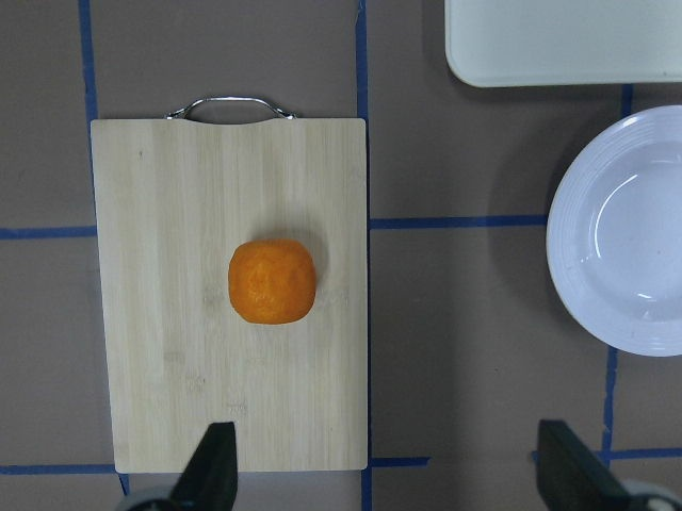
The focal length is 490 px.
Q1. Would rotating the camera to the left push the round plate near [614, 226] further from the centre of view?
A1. yes

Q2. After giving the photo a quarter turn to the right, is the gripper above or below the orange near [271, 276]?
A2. below

